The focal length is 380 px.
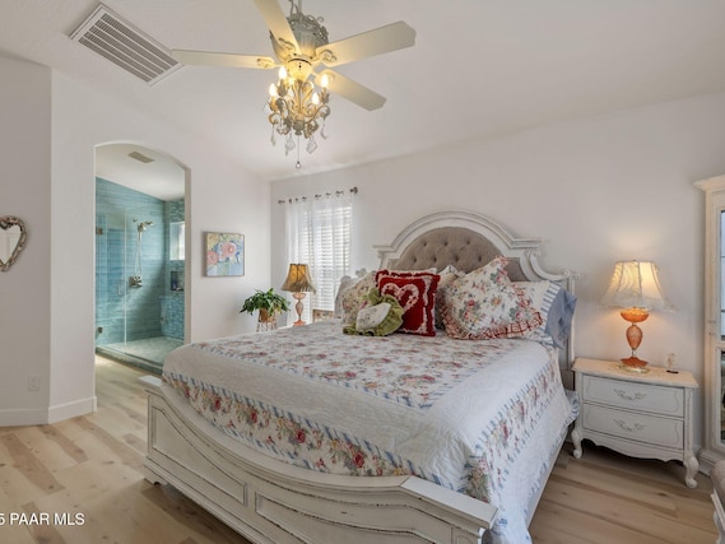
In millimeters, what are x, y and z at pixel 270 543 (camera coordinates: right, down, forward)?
(-364, 1077, 1517)

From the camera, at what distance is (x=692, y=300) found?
2.37 meters

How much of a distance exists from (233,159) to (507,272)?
3259 mm

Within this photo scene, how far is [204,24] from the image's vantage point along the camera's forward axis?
2.46 metres

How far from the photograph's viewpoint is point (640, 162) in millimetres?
2512

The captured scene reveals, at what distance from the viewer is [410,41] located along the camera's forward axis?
1590mm

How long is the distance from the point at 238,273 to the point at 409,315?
8.61 feet

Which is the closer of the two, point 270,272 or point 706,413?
point 706,413

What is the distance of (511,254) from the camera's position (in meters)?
2.90

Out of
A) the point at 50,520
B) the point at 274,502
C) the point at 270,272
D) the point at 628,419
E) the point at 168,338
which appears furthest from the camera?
the point at 168,338

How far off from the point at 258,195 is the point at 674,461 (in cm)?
450

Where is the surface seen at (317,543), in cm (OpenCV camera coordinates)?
(-16, 98, 137)

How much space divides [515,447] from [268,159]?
3784mm

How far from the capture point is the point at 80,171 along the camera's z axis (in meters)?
3.26

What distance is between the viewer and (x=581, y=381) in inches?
94.8

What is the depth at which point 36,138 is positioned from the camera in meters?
3.05

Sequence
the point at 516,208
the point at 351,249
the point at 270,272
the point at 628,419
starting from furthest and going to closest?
the point at 270,272
the point at 351,249
the point at 516,208
the point at 628,419

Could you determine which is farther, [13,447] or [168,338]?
[168,338]

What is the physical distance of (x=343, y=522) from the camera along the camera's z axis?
1.28 meters

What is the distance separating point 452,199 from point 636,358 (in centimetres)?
177

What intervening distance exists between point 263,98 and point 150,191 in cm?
392

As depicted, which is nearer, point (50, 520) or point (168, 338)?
point (50, 520)

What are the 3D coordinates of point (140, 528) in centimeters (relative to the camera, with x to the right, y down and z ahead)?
(-105, 121, 182)
